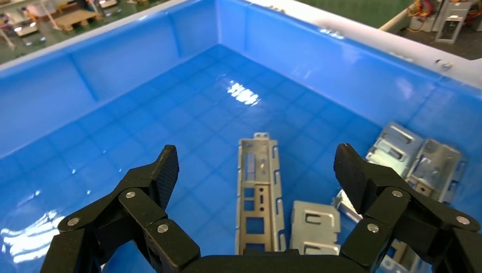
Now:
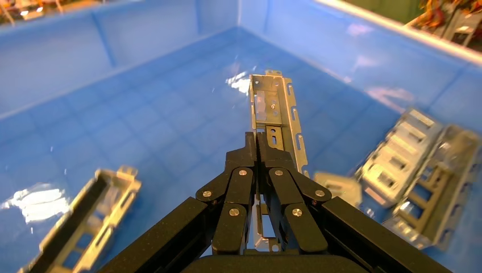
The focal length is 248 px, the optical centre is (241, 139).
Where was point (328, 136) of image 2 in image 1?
[310, 157]
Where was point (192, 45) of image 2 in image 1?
[174, 69]
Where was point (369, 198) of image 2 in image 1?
[349, 222]
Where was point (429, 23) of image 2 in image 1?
[419, 13]
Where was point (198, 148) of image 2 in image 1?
[181, 180]
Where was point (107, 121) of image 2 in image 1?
[91, 159]
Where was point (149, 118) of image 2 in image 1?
[132, 152]
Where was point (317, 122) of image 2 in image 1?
[299, 143]
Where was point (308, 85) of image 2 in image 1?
[290, 103]
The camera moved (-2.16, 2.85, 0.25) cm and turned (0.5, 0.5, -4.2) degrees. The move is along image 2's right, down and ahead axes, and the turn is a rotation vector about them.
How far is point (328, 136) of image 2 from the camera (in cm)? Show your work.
Same point in image 1: (310, 157)
Lens distortion: small
Without the rotation = (310, 157) rotated by (-0.5, -0.5, 4.2) degrees = (306, 164)
Shift in y = 164 - 136 = 28 px
Pixels from centre = 164 - 139 = 25 px
Depth = (focal length × move down - pixels from centre × move ahead) / shift = (248 × 2.85 - 25 × 0.25) / 28 = (706.8 - 6.25) / 28 = 700.55 / 28 = 25.0 cm
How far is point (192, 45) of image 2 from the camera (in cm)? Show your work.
Same point in image 1: (174, 69)
Lens distortion: small
Without the rotation = (174, 69) rotated by (-0.5, -0.5, 4.2) degrees = (177, 66)
Shift in y = 66 - 45 = 21 px
Pixels from centre = 66 - 139 = -73 px
Depth = (focal length × move down - pixels from centre × move ahead) / shift = (248 × 2.85 - (-73) × 0.25) / 21 = (706.8 - (-18.25)) / 21 = 725.05 / 21 = 34.5 cm
